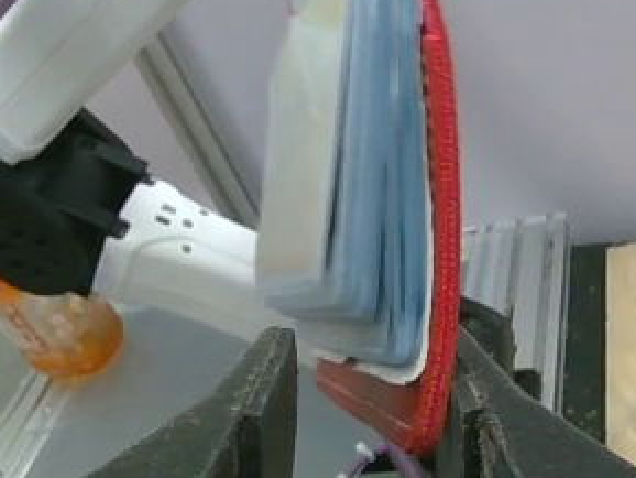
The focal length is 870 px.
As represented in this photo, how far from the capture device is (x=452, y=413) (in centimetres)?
10.6

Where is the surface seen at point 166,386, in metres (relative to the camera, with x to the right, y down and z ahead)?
(-0.147, 0.144, 0.853)

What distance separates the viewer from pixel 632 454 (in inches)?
22.72

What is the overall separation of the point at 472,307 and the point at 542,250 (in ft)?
0.90

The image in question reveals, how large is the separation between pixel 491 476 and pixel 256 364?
0.05m

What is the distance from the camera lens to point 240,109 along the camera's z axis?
2.665ft

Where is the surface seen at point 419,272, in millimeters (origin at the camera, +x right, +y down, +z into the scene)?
(16, 5, 136)

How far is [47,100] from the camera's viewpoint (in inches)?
17.26

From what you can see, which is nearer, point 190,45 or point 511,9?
point 511,9

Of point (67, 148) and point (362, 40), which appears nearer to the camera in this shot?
point (362, 40)

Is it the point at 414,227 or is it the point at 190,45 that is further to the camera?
the point at 190,45

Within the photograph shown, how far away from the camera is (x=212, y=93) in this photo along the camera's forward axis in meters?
0.81

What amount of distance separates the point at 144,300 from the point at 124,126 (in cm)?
36.2

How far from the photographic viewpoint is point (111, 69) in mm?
430

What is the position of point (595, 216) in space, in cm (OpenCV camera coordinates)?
(25.7, -2.0, 78.8)

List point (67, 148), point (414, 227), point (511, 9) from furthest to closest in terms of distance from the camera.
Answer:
point (511, 9) > point (67, 148) > point (414, 227)

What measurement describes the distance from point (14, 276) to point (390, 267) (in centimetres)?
41.0

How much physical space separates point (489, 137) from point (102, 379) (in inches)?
18.35

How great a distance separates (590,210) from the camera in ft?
2.57

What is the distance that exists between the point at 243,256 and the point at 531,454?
42.2 centimetres

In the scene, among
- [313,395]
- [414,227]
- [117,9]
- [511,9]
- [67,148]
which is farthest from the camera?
[313,395]

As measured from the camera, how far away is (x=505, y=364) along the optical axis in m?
0.54

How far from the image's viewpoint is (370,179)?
13.5cm
